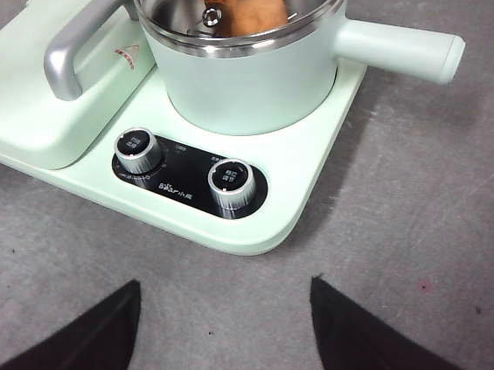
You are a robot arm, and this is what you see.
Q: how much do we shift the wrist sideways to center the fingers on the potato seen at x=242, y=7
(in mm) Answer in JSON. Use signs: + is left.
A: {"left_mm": -14}
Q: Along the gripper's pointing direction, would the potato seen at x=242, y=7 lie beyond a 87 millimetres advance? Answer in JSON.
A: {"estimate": true}
